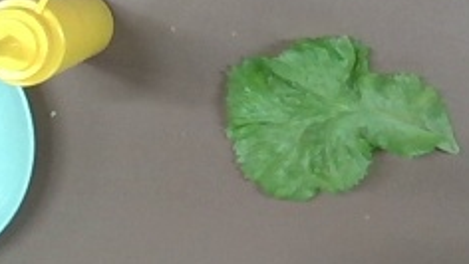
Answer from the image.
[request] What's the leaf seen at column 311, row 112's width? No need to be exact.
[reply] Maybe 0.14 m.
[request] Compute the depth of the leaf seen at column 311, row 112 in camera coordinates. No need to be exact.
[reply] 0.55 m.
